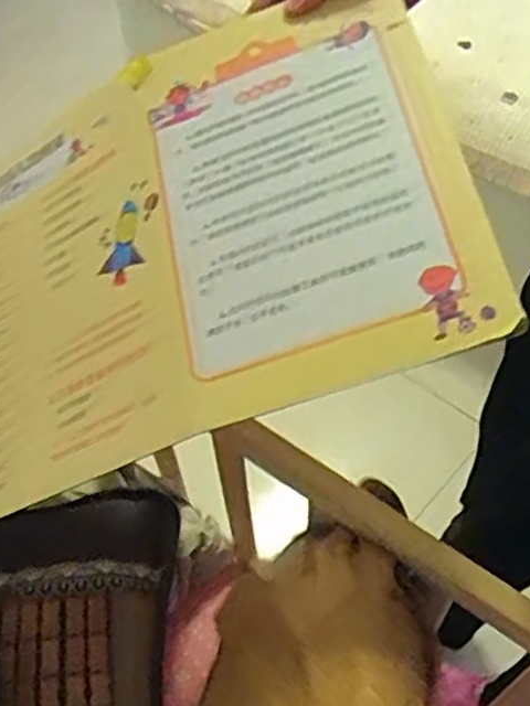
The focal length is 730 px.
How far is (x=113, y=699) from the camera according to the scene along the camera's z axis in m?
0.580

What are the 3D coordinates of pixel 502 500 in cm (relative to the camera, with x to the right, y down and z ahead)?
(25.0, 15.5, 76.2)

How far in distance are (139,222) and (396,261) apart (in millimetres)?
176

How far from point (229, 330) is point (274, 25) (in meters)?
0.231

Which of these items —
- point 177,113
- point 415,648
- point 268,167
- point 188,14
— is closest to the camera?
point 415,648

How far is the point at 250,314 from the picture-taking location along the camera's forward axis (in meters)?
0.426

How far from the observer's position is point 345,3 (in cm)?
50.9

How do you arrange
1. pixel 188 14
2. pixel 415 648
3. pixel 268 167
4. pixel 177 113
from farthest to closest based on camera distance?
1. pixel 188 14
2. pixel 177 113
3. pixel 268 167
4. pixel 415 648

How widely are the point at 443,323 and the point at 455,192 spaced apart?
7.9 centimetres

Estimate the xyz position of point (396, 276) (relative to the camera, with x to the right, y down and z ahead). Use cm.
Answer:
(7.2, -4.1, 40.6)

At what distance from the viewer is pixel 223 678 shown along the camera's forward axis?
49.7 centimetres

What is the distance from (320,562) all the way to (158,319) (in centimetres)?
19.3

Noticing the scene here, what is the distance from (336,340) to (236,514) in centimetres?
31.0

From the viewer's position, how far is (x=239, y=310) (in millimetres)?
430

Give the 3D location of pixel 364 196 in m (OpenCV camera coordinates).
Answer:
(0.058, -0.089, 0.436)

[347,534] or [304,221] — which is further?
[347,534]

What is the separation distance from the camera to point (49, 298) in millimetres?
512

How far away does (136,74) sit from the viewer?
543 millimetres

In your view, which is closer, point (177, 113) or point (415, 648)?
point (415, 648)

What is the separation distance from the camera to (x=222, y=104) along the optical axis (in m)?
0.506

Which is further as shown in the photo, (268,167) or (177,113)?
(177,113)

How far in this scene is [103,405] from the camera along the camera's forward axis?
449 millimetres

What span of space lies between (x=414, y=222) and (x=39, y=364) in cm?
25.8
